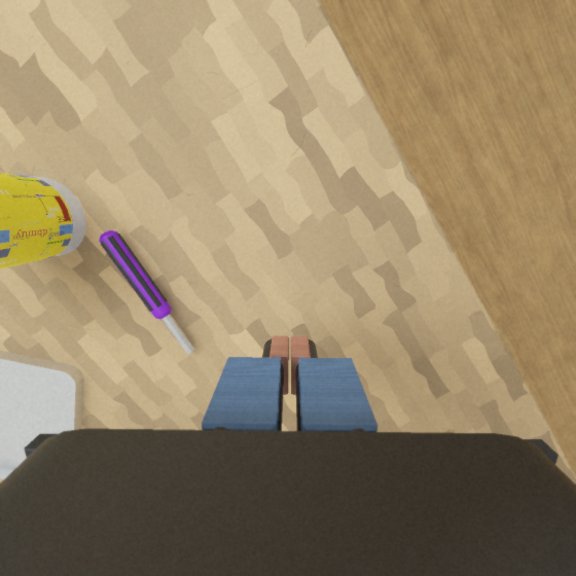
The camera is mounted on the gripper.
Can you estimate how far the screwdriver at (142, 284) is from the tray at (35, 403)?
6.8 in
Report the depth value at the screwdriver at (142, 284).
9.3 in
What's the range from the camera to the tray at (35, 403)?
11.1 in
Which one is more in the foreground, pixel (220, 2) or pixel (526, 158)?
pixel (220, 2)
